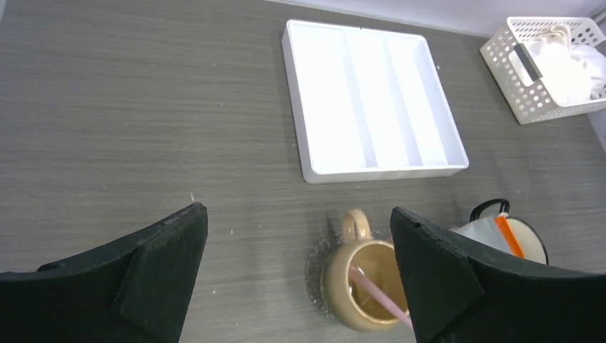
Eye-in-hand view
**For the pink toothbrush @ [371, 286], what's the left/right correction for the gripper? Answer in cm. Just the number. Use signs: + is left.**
-8.2

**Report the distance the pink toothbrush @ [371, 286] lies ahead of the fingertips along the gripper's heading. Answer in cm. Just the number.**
4.5

